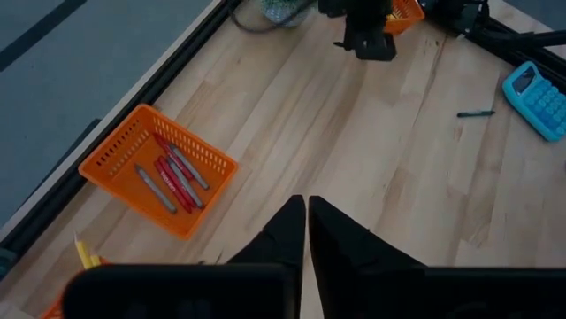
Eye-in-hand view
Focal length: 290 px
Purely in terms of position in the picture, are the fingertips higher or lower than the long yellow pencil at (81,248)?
The fingertips are higher in the picture.
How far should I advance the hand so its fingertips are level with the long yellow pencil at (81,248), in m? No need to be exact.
0.14 metres forward.
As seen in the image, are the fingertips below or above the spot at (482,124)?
In the image, the fingertips are below the spot at (482,124).
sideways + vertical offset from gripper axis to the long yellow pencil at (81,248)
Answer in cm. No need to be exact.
To center the long yellow pencil at (81,248) on the tool axis, the gripper moves 22 centimetres left and 13 centimetres down.
